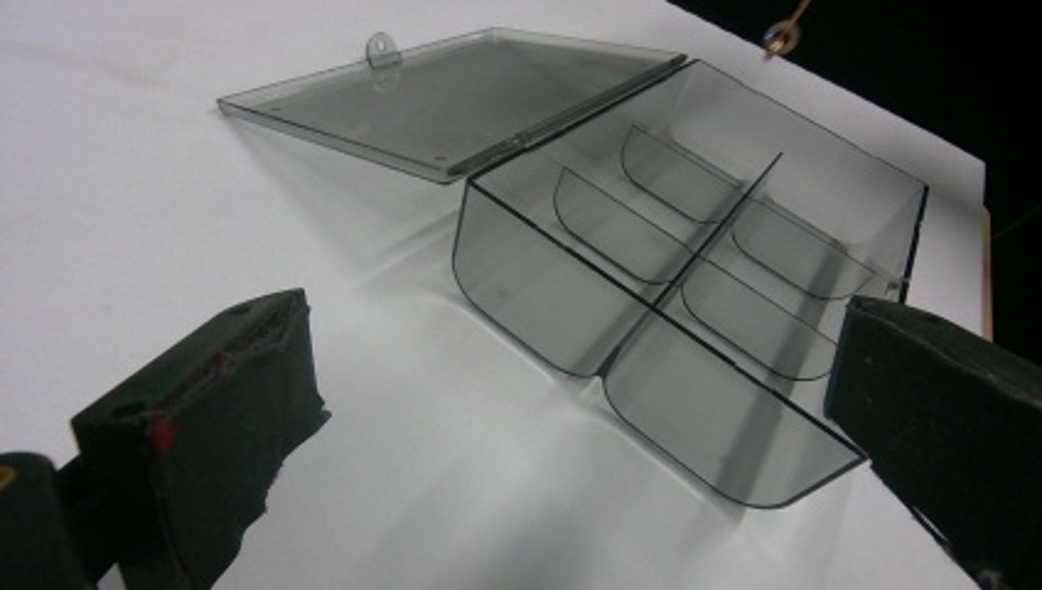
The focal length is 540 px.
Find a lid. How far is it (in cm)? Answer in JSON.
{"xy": [431, 109], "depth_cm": 25.3}
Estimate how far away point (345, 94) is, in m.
0.24
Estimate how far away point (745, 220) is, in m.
0.26
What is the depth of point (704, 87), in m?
0.27
